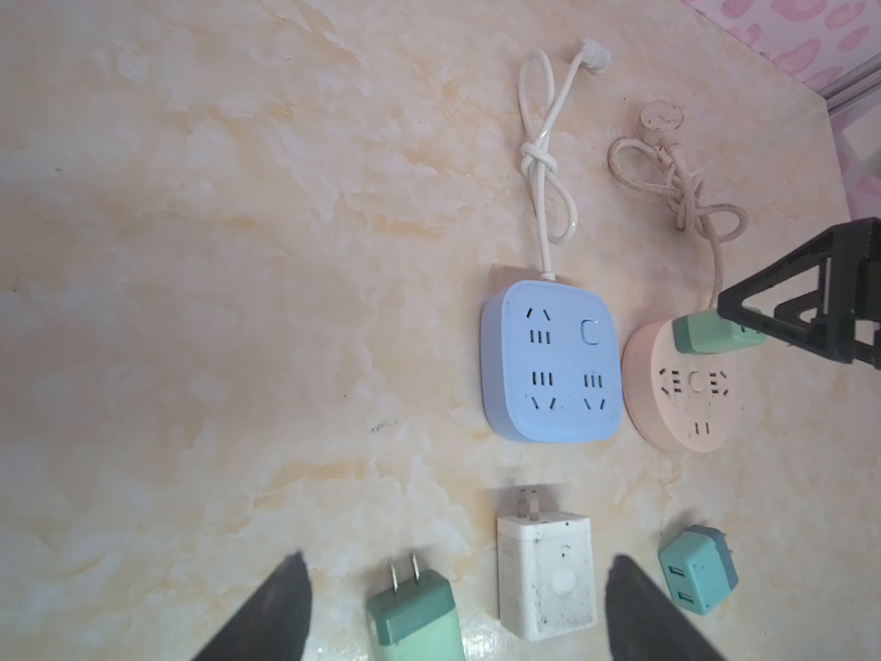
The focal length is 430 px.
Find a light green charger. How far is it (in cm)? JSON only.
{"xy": [418, 642], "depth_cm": 20.8}
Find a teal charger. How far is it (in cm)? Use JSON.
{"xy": [697, 570], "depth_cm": 30.1}
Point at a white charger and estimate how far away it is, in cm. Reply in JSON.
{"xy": [545, 574], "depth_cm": 24.0}
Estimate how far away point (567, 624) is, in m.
0.240
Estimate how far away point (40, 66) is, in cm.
20.6
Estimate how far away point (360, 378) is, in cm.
24.7
